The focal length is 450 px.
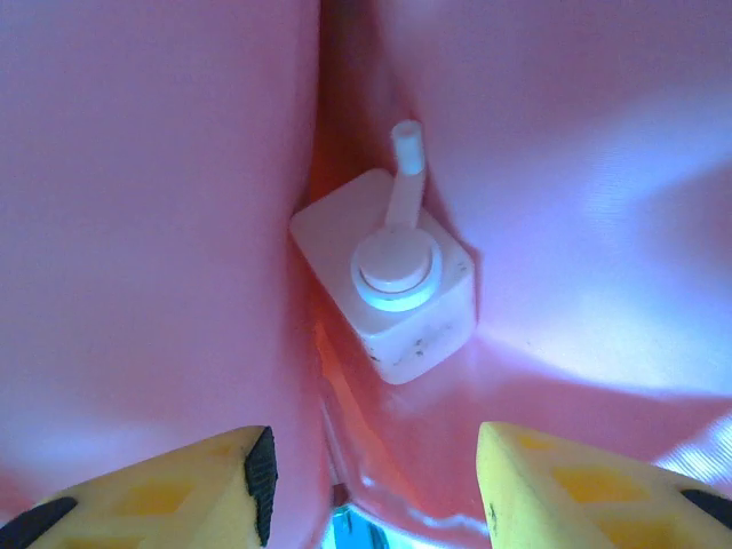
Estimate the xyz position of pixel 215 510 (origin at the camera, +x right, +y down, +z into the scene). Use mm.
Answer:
(-21, 33, 62)

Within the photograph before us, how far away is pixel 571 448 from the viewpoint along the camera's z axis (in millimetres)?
76

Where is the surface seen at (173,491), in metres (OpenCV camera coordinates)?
(-0.031, 0.034, 0.069)

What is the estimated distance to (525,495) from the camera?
2.62 inches

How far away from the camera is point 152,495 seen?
68 millimetres

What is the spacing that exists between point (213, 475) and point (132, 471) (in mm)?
14

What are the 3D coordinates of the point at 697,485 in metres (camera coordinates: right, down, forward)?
(0.047, 0.031, 0.064)

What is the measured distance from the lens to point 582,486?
70mm

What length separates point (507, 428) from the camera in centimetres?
8.5

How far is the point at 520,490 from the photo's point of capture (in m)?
0.069

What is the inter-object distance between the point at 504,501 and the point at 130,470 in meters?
0.063

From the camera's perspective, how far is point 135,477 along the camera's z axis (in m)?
0.070

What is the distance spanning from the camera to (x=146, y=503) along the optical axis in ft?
0.209

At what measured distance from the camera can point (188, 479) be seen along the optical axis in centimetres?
7.0
